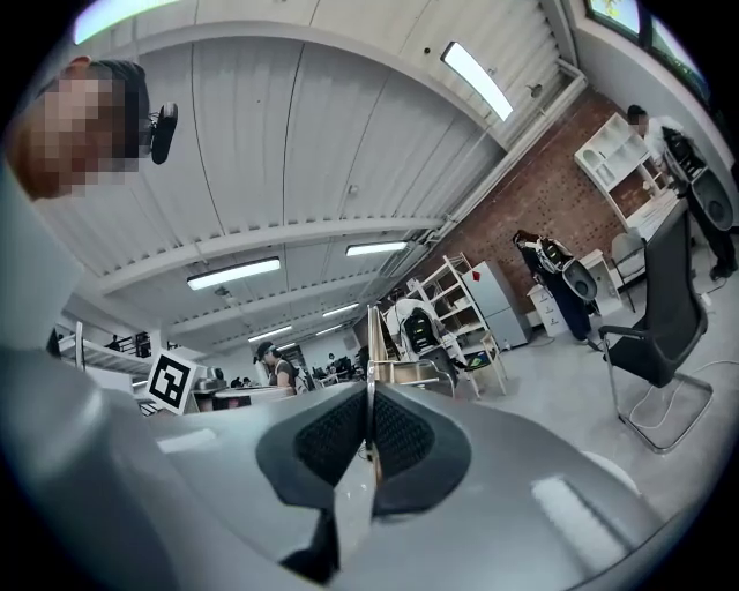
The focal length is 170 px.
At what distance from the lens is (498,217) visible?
8.157 feet

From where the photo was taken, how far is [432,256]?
3948 mm

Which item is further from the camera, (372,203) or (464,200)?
(464,200)

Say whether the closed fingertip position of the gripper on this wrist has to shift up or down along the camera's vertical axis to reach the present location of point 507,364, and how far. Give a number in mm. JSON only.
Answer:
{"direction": "down", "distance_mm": 899}

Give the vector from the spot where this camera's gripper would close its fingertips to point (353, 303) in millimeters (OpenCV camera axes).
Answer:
(-474, 151, 5119)

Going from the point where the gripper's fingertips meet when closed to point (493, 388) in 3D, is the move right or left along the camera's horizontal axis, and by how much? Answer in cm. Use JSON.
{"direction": "right", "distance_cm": 146.8}

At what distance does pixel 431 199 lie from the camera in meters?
2.707

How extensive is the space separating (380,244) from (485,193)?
200.8 centimetres

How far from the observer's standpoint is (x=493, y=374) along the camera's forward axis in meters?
1.944

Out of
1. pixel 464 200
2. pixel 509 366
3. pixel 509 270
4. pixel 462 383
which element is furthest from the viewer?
pixel 464 200

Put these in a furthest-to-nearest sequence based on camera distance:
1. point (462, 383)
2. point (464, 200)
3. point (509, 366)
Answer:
point (464, 200) → point (462, 383) → point (509, 366)

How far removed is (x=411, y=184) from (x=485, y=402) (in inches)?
115.45

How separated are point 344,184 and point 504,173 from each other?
97.40 inches

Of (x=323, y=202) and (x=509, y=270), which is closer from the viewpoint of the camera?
(x=323, y=202)

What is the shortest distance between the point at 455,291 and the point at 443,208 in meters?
1.775

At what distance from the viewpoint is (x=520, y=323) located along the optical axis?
216.9cm

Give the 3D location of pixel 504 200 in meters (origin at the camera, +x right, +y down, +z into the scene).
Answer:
(2.282, -1.637, 2.302)

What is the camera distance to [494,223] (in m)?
2.576

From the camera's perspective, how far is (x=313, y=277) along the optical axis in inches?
136.26

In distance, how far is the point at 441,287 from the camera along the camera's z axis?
12.812ft

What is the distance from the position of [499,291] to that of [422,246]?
1.858 metres

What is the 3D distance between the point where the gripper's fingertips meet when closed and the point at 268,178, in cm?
194.9

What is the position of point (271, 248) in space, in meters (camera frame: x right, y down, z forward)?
(-1.368, -0.666, 2.201)

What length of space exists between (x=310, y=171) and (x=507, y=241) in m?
3.165

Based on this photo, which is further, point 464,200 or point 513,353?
point 464,200

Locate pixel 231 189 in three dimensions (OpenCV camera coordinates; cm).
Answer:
(-129.3, -99.7, 121.9)

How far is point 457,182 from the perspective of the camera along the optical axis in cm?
253.4
